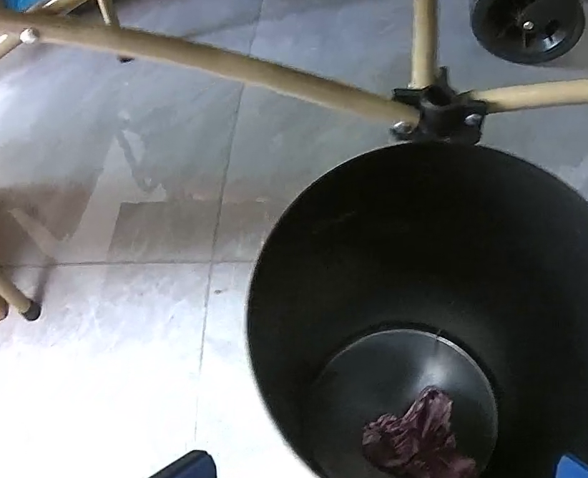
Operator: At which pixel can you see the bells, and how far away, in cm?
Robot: I can't tell, because I don't see any bells.
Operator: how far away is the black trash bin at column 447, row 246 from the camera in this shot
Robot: 39.5 centimetres
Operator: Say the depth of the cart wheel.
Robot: 66.3 centimetres
